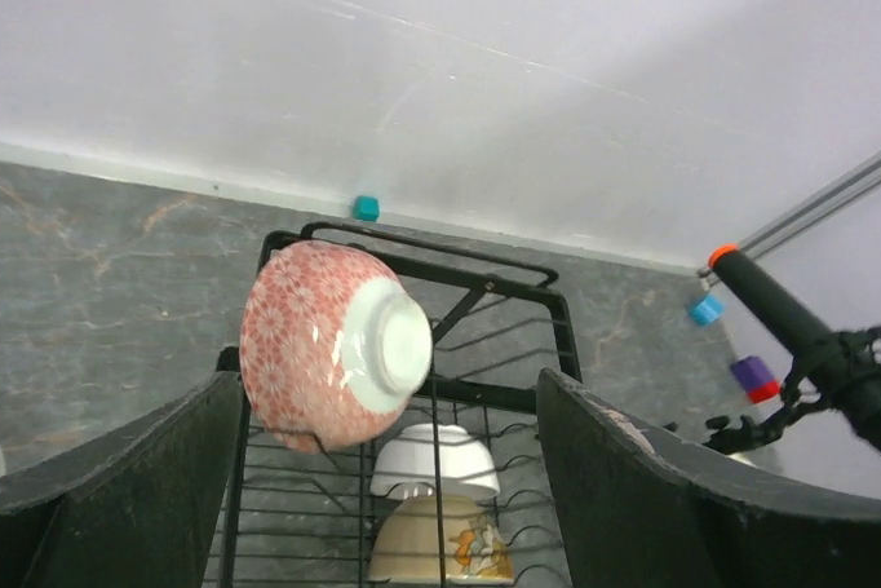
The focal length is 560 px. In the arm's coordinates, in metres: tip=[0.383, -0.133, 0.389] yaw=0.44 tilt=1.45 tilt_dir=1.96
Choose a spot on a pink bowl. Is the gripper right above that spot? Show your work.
Pink bowl: at (336, 341)
Going straight down, the gripper lands at: (209, 566)
Error right in the picture ≈ 0.013 m
Error up in the picture ≈ 0.062 m
Picture right, in the arm's axes = (cos(yaw), sin(yaw)) = (cos(0.44), sin(0.44)) = (0.905, 0.426)
Picture up, in the arm's axes = (-sin(yaw), cos(yaw)) = (-0.426, 0.905)
Move = error right * picture right + error up * picture up = 0.013 * (0.905, 0.426) + 0.062 * (-0.426, 0.905) = (-0.015, 0.062) m
Target = tip + move = (0.383, -0.133) + (-0.015, 0.062) = (0.368, -0.071) m
Distance to move = sqrt((-0.015)^2 + 0.062^2) = 0.064 m
Lined up (within 0.02 m)? 0.064 >= 0.02, so no
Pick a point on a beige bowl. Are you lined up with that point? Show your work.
Beige bowl: at (404, 562)
Going straight down, the gripper lands at: (209, 566)
Error right in the picture ≈ 0.129 m
Error up in the picture ≈ -0.002 m
Picture right, in the arm's axes = (cos(yaw), sin(yaw)) = (cos(0.44), sin(0.44)) = (0.905, 0.426)
Picture up, in the arm's axes = (-sin(yaw), cos(yaw)) = (-0.426, 0.905)
Move = error right * picture right + error up * picture up = 0.129 * (0.905, 0.426) + (-0.002) * (-0.426, 0.905) = (0.118, 0.053) m
Target = tip + move = (0.383, -0.133) + (0.118, 0.053) = (0.501, -0.080) m
Distance to move = sqrt(0.118^2 + 0.053^2) = 0.129 m
Lined up (within 0.02 m)? 0.129 >= 0.02, so no
